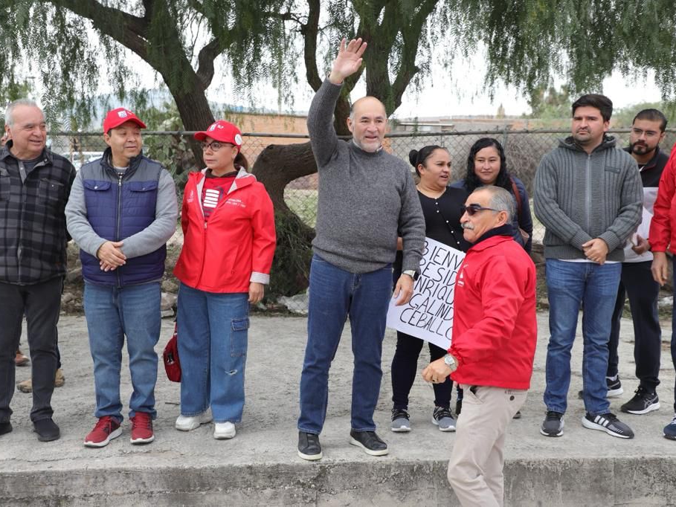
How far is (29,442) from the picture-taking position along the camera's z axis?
159 inches

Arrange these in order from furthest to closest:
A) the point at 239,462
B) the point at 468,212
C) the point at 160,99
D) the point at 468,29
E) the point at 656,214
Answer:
1. the point at 160,99
2. the point at 468,29
3. the point at 656,214
4. the point at 239,462
5. the point at 468,212

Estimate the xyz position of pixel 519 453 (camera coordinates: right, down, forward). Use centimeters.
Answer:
(103, 113, 402)

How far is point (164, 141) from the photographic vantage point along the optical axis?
31.5 ft

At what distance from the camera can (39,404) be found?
4.12 m

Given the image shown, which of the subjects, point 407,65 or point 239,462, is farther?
point 407,65

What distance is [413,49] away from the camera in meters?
5.77

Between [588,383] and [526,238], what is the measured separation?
3.21ft

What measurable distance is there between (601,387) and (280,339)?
10.5 ft

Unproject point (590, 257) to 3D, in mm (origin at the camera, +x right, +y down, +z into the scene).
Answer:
(1483, 24, 4171)

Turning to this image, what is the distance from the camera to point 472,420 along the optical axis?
309 centimetres

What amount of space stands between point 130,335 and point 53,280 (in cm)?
59

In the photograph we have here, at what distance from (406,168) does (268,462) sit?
1.79 meters

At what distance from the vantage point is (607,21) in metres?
5.60

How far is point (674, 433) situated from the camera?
4.27 metres

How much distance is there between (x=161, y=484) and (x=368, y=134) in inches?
85.3

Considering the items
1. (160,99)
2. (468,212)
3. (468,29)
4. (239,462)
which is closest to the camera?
(468,212)

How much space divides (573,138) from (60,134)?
14.8 feet

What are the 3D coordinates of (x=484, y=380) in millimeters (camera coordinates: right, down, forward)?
(637, 552, 3084)

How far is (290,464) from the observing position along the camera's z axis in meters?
3.79

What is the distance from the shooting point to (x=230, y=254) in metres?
4.08

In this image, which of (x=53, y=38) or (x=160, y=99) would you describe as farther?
(x=160, y=99)

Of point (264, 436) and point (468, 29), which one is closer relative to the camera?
point (264, 436)
